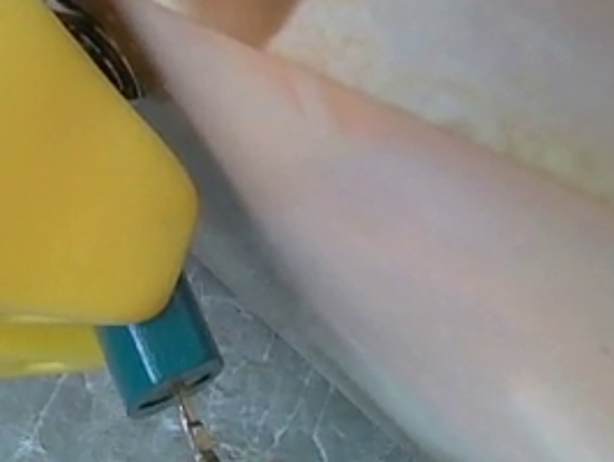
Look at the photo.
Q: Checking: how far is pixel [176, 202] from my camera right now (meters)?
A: 0.090 m
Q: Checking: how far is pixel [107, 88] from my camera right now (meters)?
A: 0.084 m
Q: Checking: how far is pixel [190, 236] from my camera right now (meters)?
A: 0.093 m
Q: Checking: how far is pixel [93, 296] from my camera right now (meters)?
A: 0.084 m
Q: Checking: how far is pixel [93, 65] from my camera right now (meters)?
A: 0.082 m
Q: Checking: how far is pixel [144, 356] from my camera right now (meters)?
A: 0.093 m
